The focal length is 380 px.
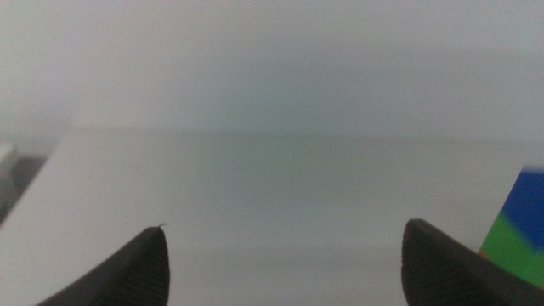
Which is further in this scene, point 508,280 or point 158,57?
point 158,57

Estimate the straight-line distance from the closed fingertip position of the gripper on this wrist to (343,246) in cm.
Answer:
34.9

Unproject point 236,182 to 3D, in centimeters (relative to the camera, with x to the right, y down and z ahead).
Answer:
(-4.9, 4.1, 54.1)

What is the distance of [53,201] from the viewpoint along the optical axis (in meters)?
0.47

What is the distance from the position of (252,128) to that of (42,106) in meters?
0.32

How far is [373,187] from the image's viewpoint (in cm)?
56.3

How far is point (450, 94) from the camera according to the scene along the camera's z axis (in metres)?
0.66

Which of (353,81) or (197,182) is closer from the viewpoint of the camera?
(197,182)

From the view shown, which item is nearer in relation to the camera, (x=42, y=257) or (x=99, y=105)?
(x=42, y=257)

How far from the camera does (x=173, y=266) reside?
400 mm

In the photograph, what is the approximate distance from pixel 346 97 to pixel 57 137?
468 mm

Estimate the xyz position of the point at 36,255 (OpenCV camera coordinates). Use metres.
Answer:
(-0.240, 0.104, 0.395)

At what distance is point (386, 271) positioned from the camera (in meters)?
0.42

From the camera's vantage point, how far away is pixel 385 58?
1.994ft

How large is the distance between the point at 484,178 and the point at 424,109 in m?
0.15

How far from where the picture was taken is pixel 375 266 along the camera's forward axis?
1.406 feet

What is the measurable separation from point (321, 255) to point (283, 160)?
0.20 metres

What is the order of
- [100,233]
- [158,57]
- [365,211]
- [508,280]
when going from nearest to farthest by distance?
1. [508,280]
2. [100,233]
3. [365,211]
4. [158,57]

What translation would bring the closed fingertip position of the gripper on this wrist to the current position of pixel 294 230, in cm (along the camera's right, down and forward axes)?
(2.4, 6.2, 34.5)

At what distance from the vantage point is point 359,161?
2.055ft

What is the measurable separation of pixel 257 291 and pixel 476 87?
519 millimetres

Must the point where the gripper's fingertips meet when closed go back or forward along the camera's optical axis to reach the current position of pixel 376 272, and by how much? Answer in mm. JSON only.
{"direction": "forward", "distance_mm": 302}

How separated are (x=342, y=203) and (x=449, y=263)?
0.44m

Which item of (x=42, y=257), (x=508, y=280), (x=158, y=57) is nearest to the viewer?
(x=508, y=280)

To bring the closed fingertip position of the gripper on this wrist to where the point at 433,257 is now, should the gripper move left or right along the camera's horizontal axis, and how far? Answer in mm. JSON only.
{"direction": "right", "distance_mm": 37}

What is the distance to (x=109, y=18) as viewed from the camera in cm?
52.7

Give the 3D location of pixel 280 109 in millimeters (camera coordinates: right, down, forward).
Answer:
(15, -73, 632)
